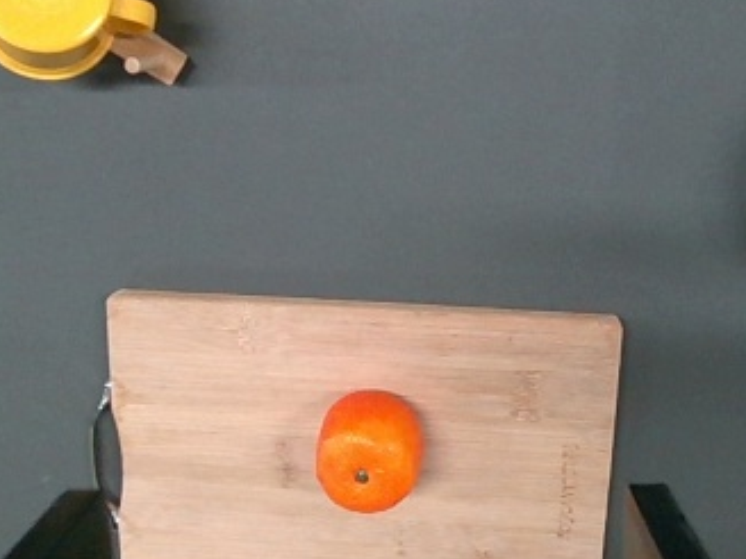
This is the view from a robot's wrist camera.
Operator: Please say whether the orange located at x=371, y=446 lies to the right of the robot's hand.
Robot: no
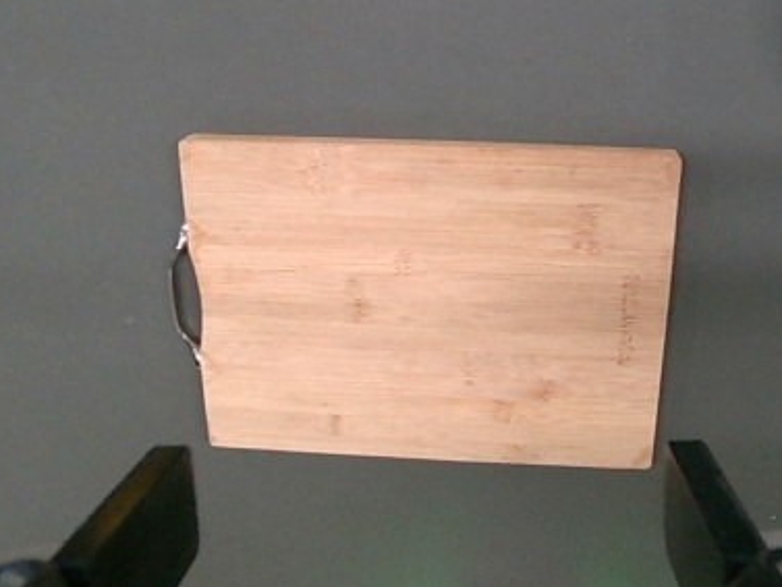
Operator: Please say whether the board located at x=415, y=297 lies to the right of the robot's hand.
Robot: no
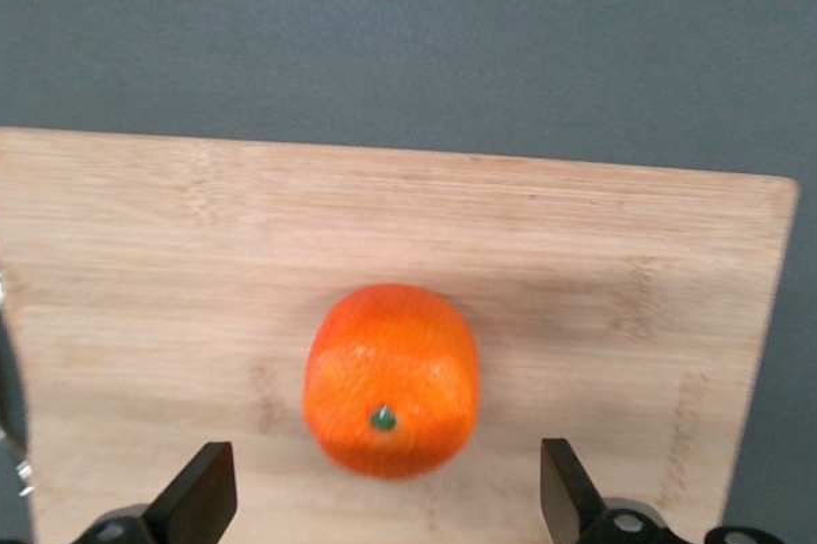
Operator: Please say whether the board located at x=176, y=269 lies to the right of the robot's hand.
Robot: no
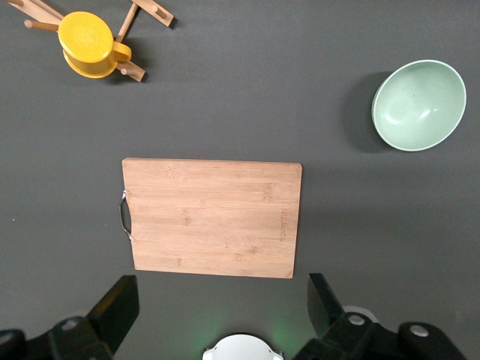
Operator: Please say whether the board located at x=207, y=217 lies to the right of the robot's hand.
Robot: no
